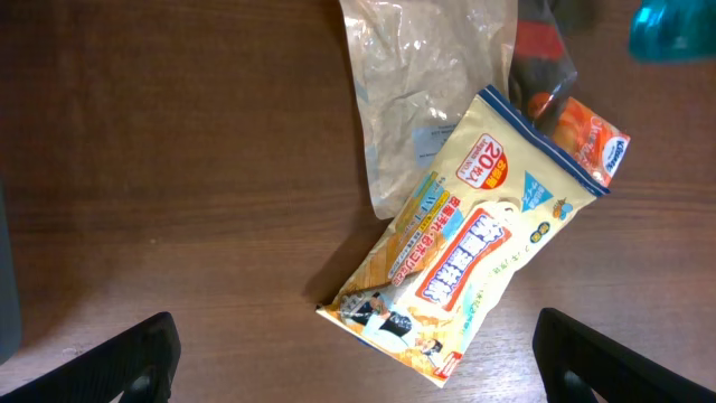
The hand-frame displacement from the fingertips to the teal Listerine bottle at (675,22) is 8.9 inches to the right, 2.9 inches up and 8.5 inches forward.
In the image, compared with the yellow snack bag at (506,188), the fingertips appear lower.
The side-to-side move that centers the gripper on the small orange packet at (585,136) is 7.7 inches to the right.
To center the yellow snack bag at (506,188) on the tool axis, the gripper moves 4.4 inches to the right and 1.5 inches down.
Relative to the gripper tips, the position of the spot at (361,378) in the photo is lower.
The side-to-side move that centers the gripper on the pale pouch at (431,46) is 2.3 inches to the right.
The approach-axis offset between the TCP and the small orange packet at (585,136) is 9.2 inches.
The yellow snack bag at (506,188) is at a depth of 10.8 inches.
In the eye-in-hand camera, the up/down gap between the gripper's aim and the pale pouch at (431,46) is 2.2 inches up.
